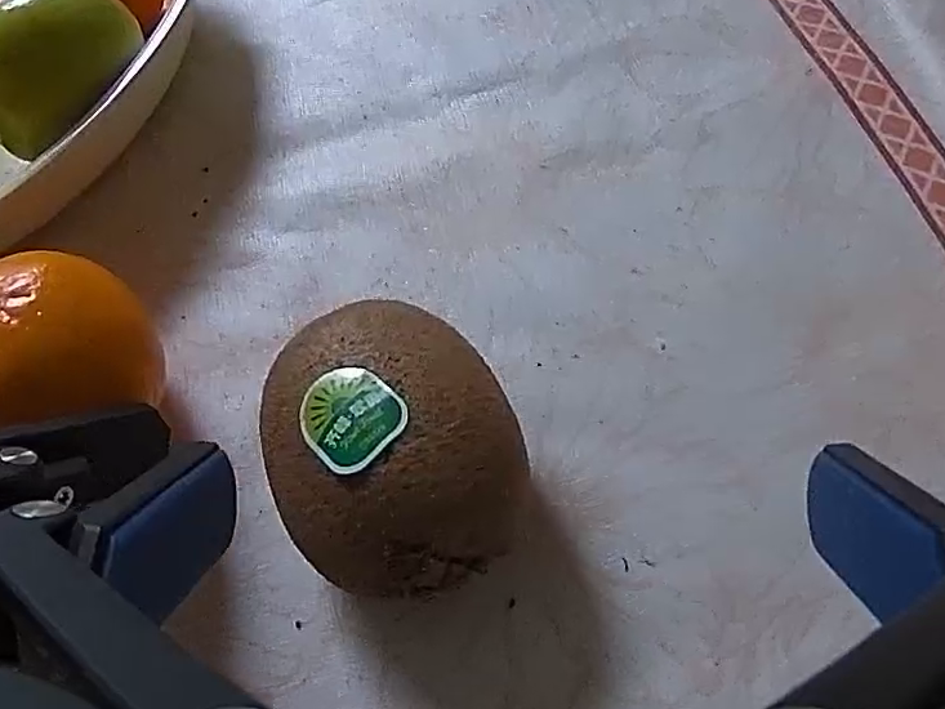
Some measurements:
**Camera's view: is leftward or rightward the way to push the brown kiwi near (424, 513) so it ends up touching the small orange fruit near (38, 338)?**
Leftward.

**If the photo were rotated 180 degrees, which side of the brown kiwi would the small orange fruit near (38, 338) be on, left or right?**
Right.

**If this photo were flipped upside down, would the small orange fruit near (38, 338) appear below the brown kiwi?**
Yes.

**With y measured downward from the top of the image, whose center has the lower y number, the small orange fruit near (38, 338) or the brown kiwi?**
The small orange fruit.

